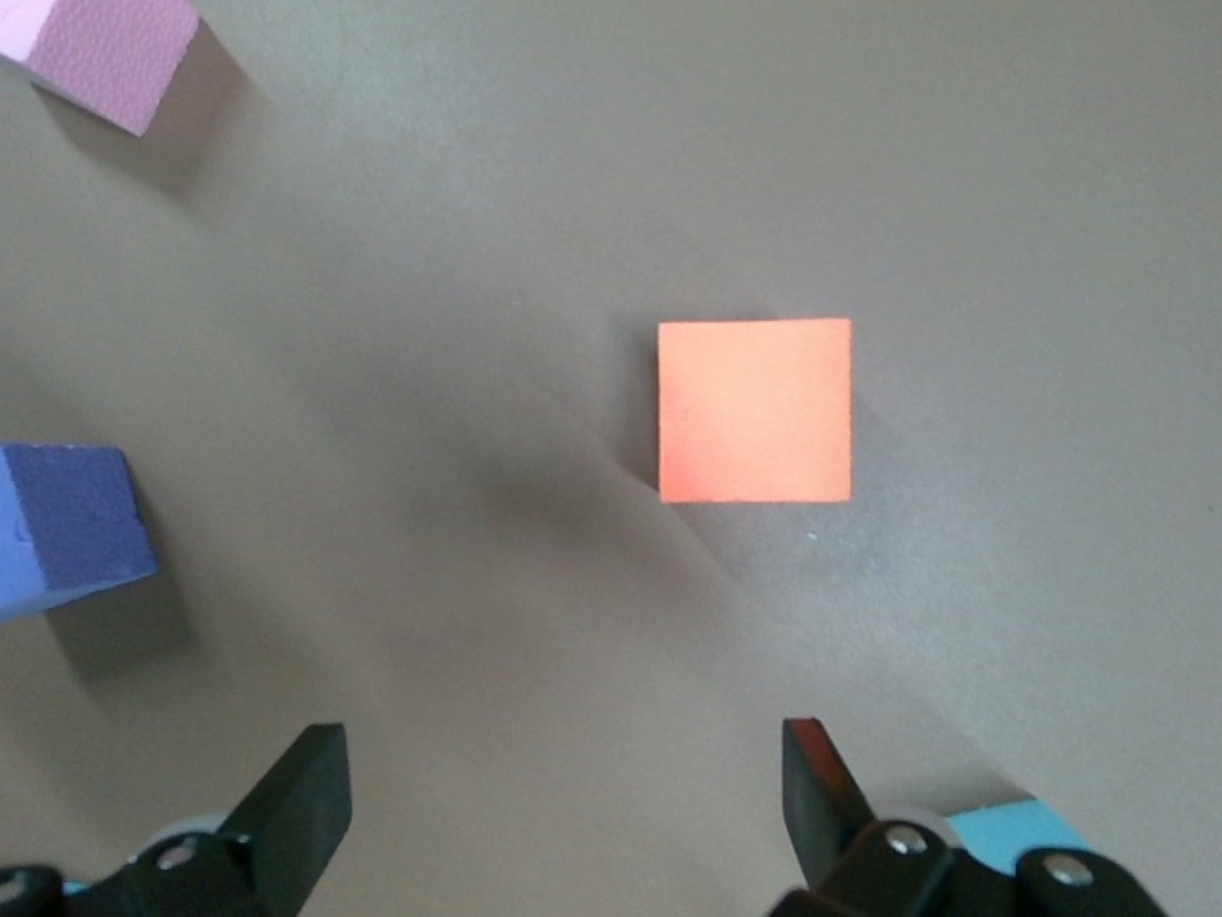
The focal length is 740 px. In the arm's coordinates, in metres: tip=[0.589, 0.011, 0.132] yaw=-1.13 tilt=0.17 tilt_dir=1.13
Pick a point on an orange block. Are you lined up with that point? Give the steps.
Orange block: at (757, 392)
Spot straight below the gripper: (622, 613)
Offset right in the picture ≈ 0.050 m
Offset up in the picture ≈ 0.082 m
Picture right, in the arm's axes = (cos(yaw), sin(yaw)) = (cos(-1.13), sin(-1.13)) = (0.427, -0.904)
Picture up, in the arm's axes = (-sin(yaw), cos(yaw)) = (0.904, 0.427)
Move = offset right × picture right + offset up × picture up = 0.050 × (0.427, -0.904) + 0.082 × (0.904, 0.427) = (0.095, -0.010) m
Target = tip + move = (0.589, 0.011) + (0.095, -0.010) = (0.684, 0.001) m
Length of the move = √(0.095² + (-0.010)²) = 0.096 m
Lined up (within 0.02 m)? 0.096 ≥ 0.02, so no
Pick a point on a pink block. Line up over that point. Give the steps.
Pink block: at (107, 56)
Spot straight below the gripper: (622, 613)
Offset right in the picture ≈ -0.201 m
Offset up in the picture ≈ 0.226 m
Picture right, in the arm's axes = (cos(yaw), sin(yaw)) = (cos(-1.13), sin(-1.13)) = (0.427, -0.904)
Picture up, in the arm's axes = (-sin(yaw), cos(yaw)) = (0.904, 0.427)
Move = offset right × picture right + offset up × picture up = -0.201 × (0.427, -0.904) + 0.226 × (0.904, 0.427) = (0.118, 0.278) m
Target = tip + move = (0.589, 0.011) + (0.118, 0.278) = (0.707, 0.289) m
Length of the move = √(0.118² + 0.278²) = 0.302 m
Lined up to begin with (within 0.02 m)? 0.302 ≥ 0.02, so no
